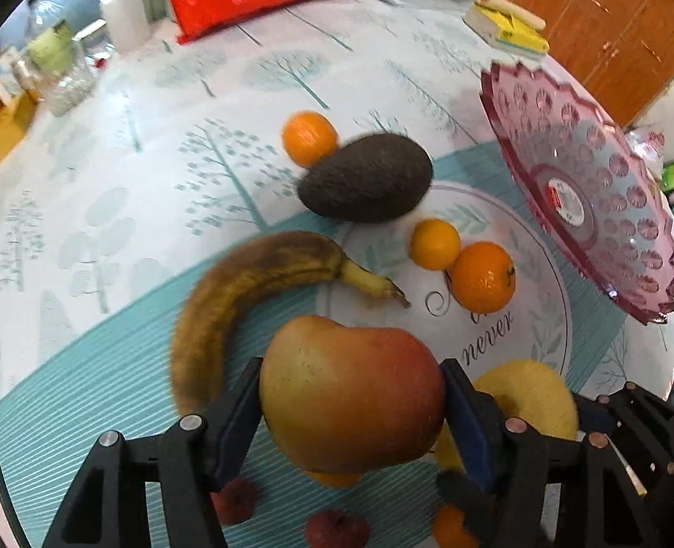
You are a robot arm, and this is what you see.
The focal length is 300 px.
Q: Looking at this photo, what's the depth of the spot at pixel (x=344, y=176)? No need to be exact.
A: 6 in
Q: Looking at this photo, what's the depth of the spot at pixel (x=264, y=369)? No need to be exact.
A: 4 in
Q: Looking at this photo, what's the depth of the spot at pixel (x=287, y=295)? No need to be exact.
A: 7 in
